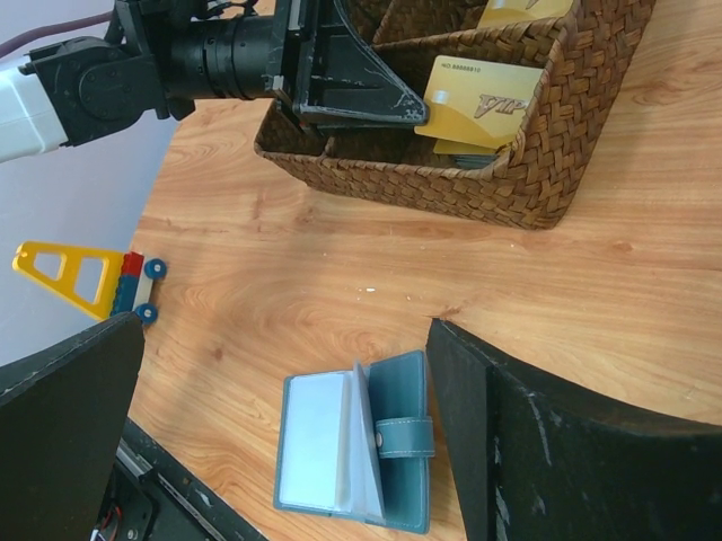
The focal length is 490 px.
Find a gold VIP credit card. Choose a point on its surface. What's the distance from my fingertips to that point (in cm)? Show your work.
Where the fingertips would meet: pixel (282, 326), depth ≈ 14.9 cm
Gold VIP credit card: pixel (477, 96), depth ≈ 30.3 cm
Ahead = object depth − fingertip depth = 30.3 − 14.9 = 15.4 cm
Right of the fingertips ≈ 11.6 cm
Down from the fingertips ≈ -12.6 cm
Straight-line distance = √(ahead² + right² + down²) = √(15.4² + 11.6² + (-12.6)²) = 23.0 cm
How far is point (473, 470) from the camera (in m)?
0.11
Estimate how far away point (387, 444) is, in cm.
28.2
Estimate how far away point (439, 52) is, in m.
0.34
